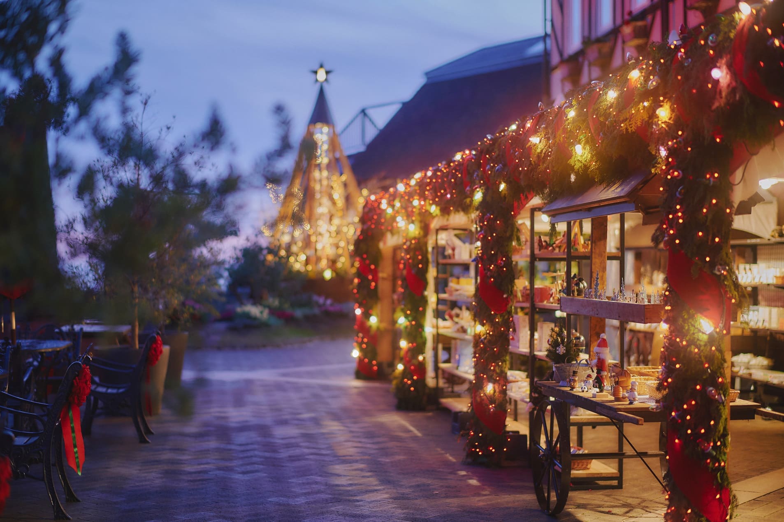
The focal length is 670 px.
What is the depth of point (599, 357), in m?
4.297
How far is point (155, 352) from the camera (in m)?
6.008
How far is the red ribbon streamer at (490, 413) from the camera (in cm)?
566.0
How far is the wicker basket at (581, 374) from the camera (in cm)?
445.9
